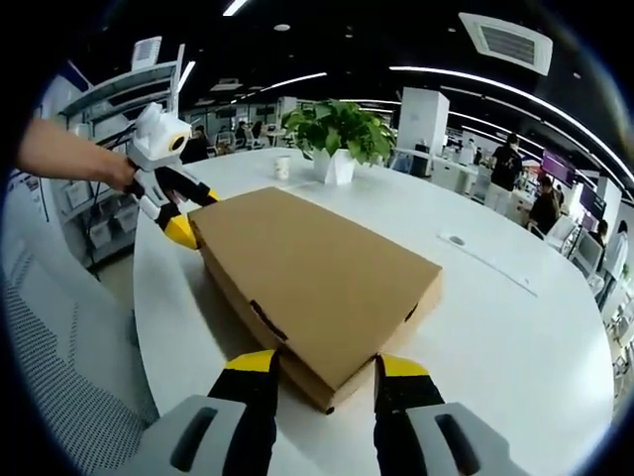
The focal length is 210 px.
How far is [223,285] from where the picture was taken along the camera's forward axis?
0.165 meters

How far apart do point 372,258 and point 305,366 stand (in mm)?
103

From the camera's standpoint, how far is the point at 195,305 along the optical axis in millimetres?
229

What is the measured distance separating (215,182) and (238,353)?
2.349 feet

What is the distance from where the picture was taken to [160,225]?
17.3 centimetres

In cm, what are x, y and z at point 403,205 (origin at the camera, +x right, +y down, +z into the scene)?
(23.4, -14.8, 58.3)

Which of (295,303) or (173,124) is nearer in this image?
(295,303)

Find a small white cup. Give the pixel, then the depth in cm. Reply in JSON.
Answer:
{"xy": [283, 167], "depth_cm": 70.0}

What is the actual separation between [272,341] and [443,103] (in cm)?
633.9

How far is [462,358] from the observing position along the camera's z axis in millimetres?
185

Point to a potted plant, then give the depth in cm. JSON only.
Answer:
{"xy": [337, 129], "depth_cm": 55.0}

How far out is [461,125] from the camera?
4.656m

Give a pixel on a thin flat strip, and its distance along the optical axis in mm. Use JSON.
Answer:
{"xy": [490, 260], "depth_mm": 371}

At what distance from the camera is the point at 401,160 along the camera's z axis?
144.04 inches

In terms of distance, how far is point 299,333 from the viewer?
0.108 metres

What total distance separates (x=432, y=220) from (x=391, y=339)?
498 mm

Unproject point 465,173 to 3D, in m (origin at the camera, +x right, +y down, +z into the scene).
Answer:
(2.095, -1.233, 2.457)

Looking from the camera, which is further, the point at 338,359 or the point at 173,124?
the point at 173,124

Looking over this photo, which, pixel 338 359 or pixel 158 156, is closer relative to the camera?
pixel 338 359

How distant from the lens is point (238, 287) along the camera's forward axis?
0.443ft

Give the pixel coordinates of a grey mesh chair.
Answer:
[59,367]
